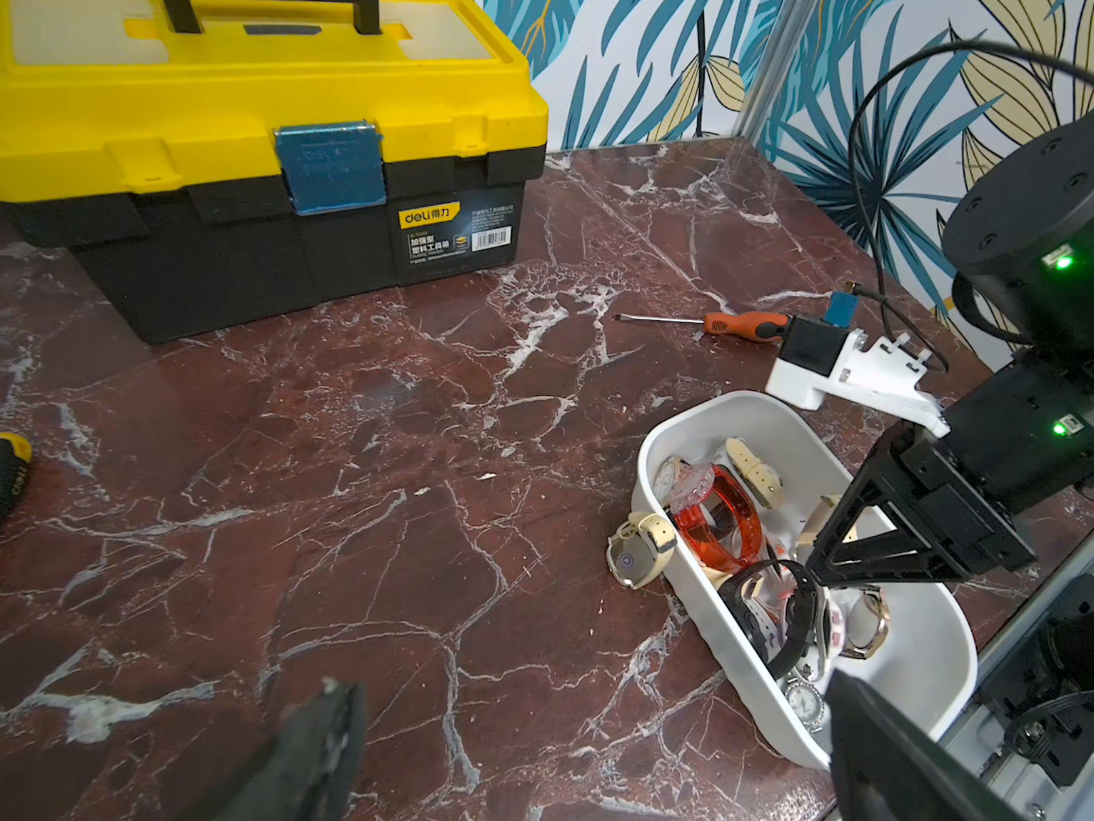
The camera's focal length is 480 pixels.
Operator: Point to the desk, then give the depth in centimetres.
Robot: (353, 444), 37 cm
Operator: What's the cream-strapped watch @ (639, 544)'s width? Round it.
Robot: 4 cm
